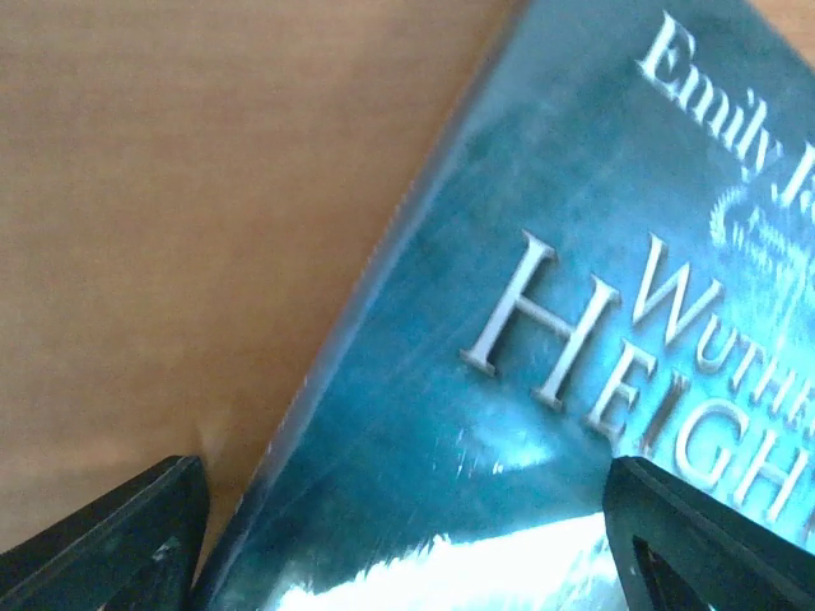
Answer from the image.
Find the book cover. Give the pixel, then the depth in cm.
(510,320), 9.0 centimeters
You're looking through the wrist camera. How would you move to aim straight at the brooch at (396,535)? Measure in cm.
Not in the image.
